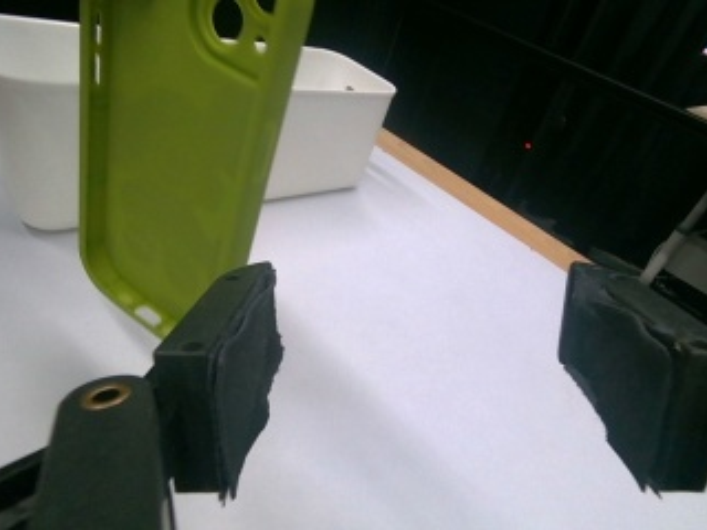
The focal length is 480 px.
1. Which sits in front relative to the camera, pixel column 553, row 175 or pixel column 111, row 385?
a: pixel column 111, row 385
b: pixel column 553, row 175
a: pixel column 111, row 385
2. Depth to pixel column 294, row 173, please.
a: 0.378 m
b: 0.265 m
a: 0.378 m
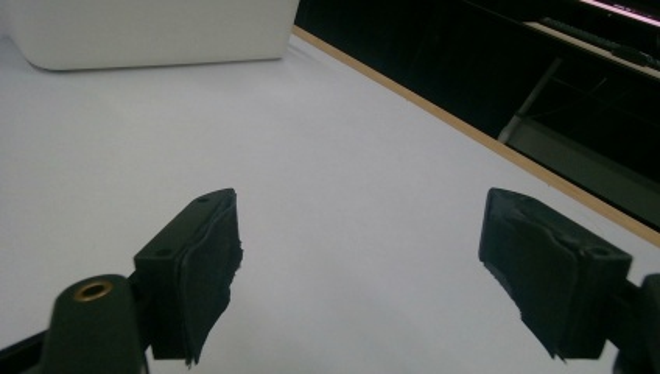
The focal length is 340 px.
3. Which sits in front relative to the camera, pixel column 548, row 75 or pixel column 220, row 197?
a: pixel column 548, row 75
b: pixel column 220, row 197
b: pixel column 220, row 197
4. Depth to pixel column 517, row 273, please.
a: 0.084 m
b: 0.176 m
c: 0.019 m
d: 0.040 m
a: 0.084 m
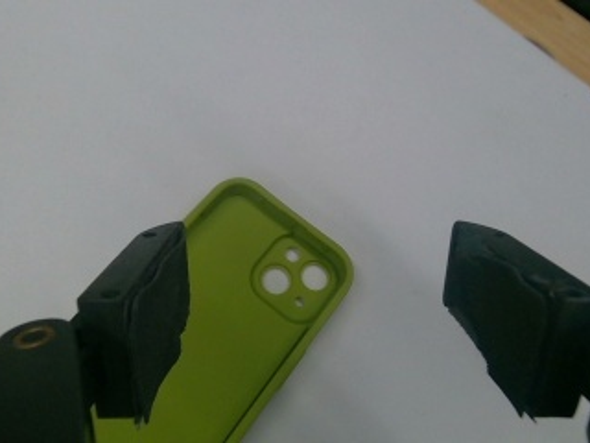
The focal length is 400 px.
5. Which sits in front relative to the camera, pixel column 109, row 298 or pixel column 301, row 157?
a: pixel column 301, row 157
b: pixel column 109, row 298
b: pixel column 109, row 298
6. Depth to pixel column 85, row 178, please.
a: 0.186 m
b: 0.103 m
c: 0.337 m
d: 0.057 m
a: 0.186 m
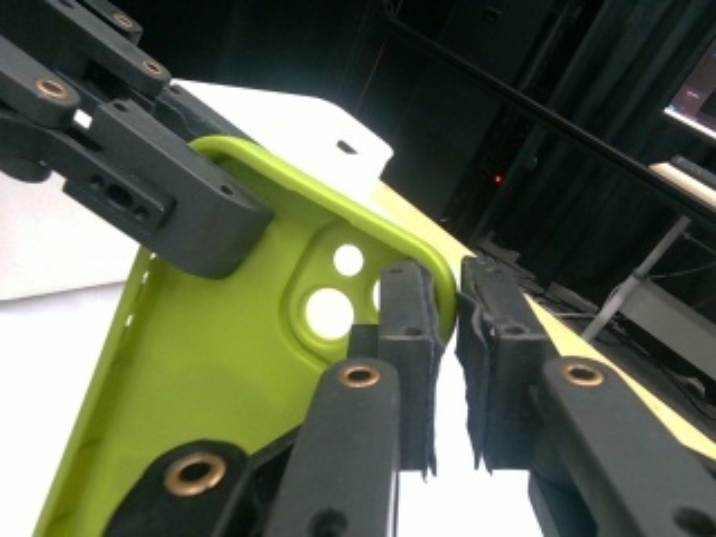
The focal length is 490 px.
7. Which sits in front relative to the camera, pixel column 692, row 182 or pixel column 117, row 441?
a: pixel column 117, row 441
b: pixel column 692, row 182
a: pixel column 117, row 441
8. Depth to pixel column 240, row 437, please.
a: 0.192 m
b: 0.136 m
c: 0.272 m
b: 0.136 m
